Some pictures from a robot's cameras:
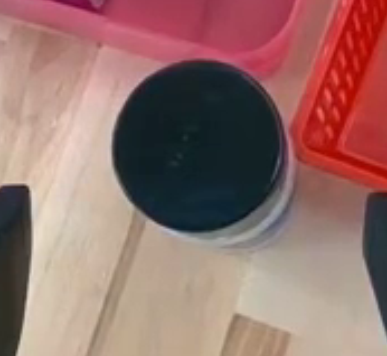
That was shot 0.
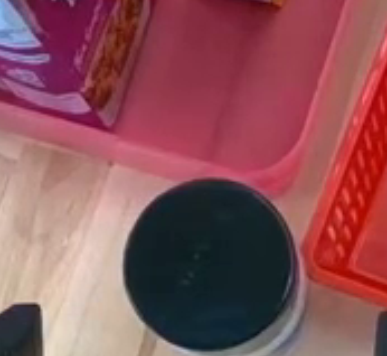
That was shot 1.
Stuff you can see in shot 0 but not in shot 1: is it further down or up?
down
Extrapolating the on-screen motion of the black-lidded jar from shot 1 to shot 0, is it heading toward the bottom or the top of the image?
the top
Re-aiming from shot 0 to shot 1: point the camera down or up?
up
